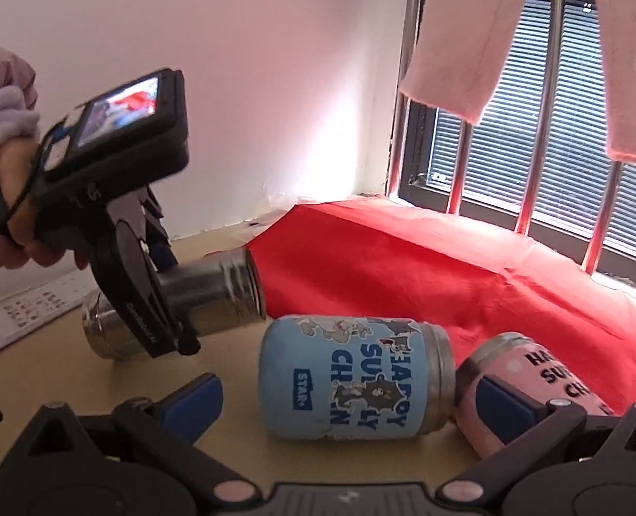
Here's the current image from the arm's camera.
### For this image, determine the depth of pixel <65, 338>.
12.8 in

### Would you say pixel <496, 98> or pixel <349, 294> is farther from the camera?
pixel <496, 98>

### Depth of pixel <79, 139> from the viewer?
6.2 in

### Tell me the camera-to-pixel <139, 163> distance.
6.2 in

